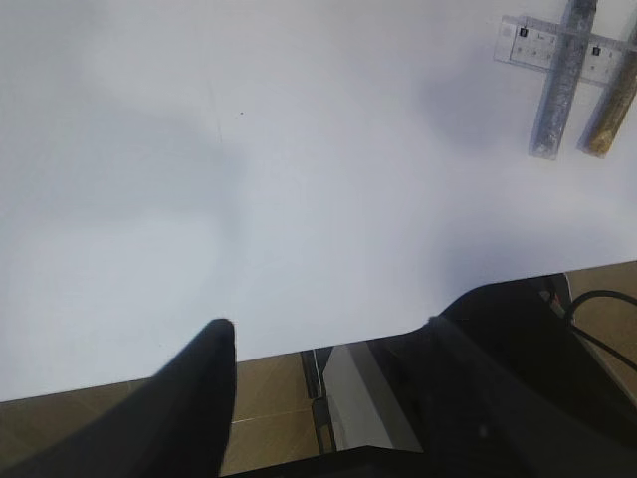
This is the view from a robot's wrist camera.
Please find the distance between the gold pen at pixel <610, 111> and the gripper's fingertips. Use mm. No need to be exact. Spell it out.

two hundred ninety-nine millimetres

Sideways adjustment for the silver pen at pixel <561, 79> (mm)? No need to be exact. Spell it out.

right by one hundred fifty-five millimetres

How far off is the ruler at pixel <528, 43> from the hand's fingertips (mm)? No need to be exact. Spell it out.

two hundred eighty-seven millimetres

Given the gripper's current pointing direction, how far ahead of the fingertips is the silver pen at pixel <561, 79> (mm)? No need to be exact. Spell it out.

two hundred thirty-five millimetres

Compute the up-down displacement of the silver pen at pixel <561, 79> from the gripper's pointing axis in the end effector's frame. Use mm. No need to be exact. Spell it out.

up by forty-five millimetres

